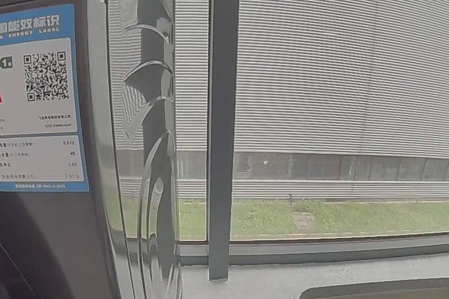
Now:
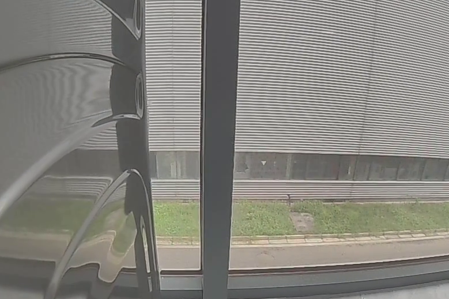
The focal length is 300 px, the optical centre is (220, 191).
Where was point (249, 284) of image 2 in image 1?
[248, 252]
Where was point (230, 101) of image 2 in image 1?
[232, 102]
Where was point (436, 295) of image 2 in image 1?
[414, 266]
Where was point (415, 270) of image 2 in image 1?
[395, 244]
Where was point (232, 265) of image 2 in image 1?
[233, 236]
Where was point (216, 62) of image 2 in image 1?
[220, 65]
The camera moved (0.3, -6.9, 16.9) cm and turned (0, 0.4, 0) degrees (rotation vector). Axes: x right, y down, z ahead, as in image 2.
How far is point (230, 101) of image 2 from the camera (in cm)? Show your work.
Same point in image 1: (232, 102)
Lens distortion: small
With the camera's turn undone = (232, 102) rotated by (0, -0.4, 0) degrees = (230, 102)
Parallax in y = 102 - 101 = 1 px, too small to triangulate
Depth ~ 59.9 cm
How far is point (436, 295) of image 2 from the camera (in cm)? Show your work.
Same point in image 1: (414, 266)
Lens distortion: too large to triangulate
Depth ~ 89.2 cm
